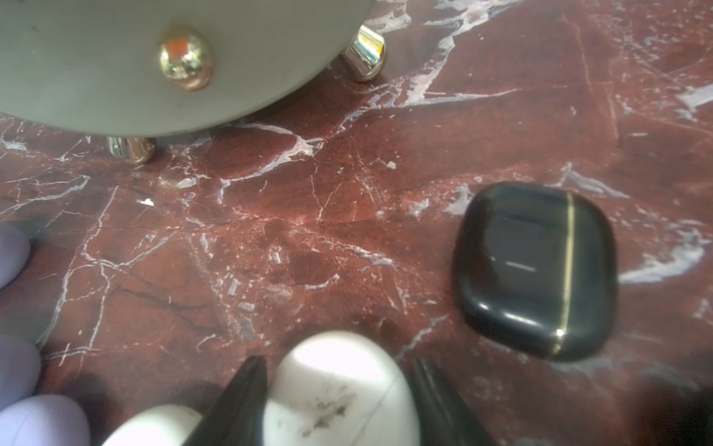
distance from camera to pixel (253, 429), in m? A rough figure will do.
0.08 m.

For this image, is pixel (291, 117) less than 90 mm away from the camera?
No.

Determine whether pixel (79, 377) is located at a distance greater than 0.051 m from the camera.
Yes.

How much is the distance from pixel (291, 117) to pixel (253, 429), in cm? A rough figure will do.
15 cm.

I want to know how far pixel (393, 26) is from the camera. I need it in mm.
188 mm.

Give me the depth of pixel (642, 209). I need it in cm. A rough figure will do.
11 cm.

